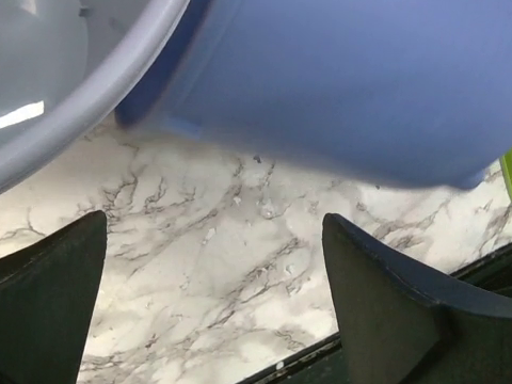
The separation between the fingertips and the grey bowl @ (x=5, y=47) measures twenty-eight centimetres.
